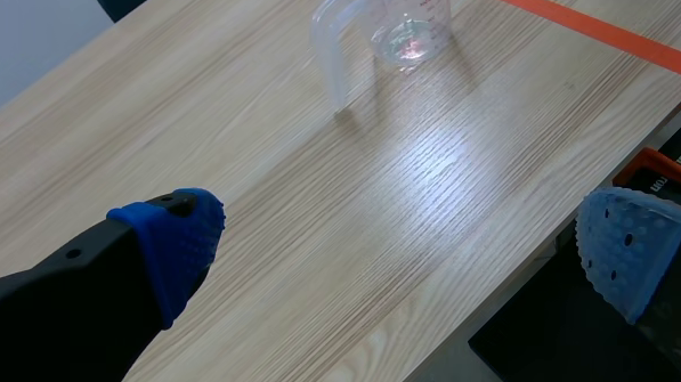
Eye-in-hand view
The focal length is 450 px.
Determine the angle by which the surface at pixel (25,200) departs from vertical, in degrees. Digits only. 90
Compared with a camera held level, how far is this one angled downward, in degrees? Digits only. 53
